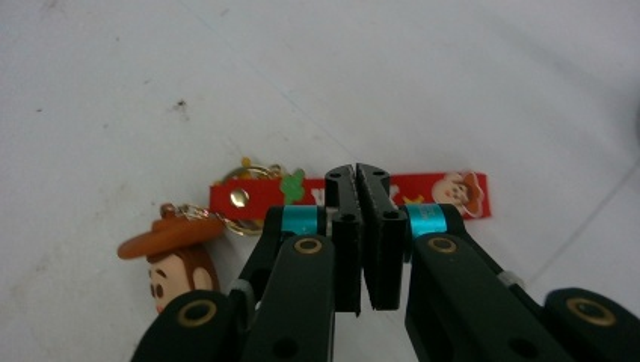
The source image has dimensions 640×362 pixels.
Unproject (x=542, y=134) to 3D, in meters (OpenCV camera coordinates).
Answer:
(0.090, -0.018, 0.131)

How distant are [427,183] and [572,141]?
2.36 inches

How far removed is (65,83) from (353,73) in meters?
0.163

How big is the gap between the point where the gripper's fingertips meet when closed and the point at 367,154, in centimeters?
3.6

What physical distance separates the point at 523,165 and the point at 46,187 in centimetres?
22.5

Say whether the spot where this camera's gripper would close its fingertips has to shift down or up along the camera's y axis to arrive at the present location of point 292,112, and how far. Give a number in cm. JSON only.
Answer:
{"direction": "up", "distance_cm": 3.8}

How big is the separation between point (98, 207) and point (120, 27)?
0.106 meters

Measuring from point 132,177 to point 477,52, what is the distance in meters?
0.172

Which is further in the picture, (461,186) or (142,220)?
(142,220)

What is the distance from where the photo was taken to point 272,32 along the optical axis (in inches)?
6.58

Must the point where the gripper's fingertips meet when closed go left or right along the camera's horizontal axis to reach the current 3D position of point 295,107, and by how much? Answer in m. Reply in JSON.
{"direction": "left", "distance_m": 0.020}

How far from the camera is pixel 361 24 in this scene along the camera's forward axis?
159mm

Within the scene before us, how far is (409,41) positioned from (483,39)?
0.032 m

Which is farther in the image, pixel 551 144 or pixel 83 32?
pixel 83 32

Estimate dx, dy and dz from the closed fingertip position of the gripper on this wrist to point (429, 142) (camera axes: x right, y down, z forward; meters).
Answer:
(0.037, -0.023, 0.026)

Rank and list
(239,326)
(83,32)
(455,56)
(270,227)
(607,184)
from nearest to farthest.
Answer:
1. (239,326)
2. (270,227)
3. (607,184)
4. (455,56)
5. (83,32)

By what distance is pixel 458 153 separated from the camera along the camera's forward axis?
135 millimetres

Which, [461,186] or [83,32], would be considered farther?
[83,32]

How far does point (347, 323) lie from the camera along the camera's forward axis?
12.5 centimetres

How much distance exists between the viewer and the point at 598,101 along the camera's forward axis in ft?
0.429

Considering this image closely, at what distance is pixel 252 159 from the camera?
150mm

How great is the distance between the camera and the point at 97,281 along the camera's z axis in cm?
14.8

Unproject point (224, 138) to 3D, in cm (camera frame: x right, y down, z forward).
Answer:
(-4.5, -2.0, 15.6)

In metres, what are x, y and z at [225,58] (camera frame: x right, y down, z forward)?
(-0.048, -0.063, 0.168)

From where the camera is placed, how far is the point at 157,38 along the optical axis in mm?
180

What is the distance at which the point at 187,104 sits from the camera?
165mm

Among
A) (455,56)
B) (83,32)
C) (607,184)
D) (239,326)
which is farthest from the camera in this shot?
(83,32)
